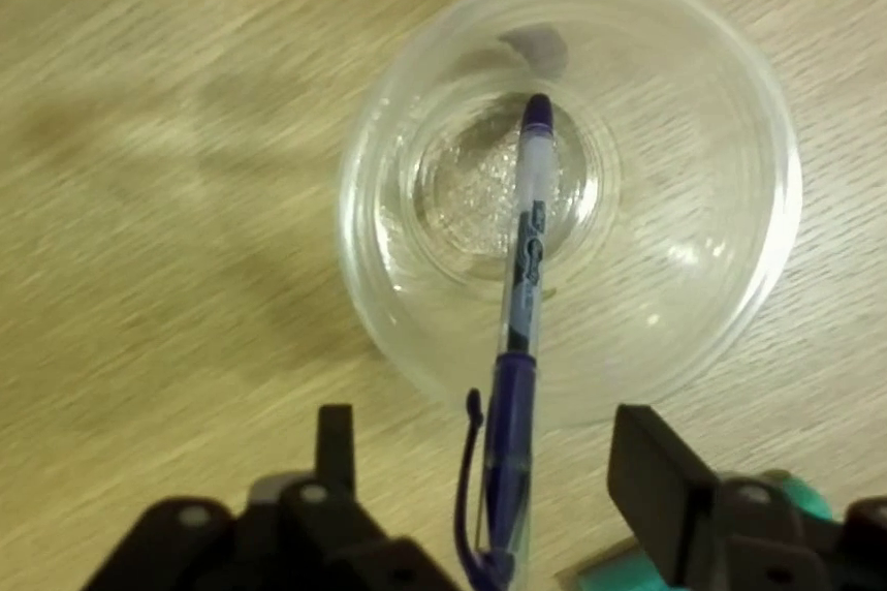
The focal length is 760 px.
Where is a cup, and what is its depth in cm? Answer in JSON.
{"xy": [693, 188], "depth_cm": 22.7}
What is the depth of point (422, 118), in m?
0.218
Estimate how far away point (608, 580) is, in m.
0.260
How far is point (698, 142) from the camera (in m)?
0.222
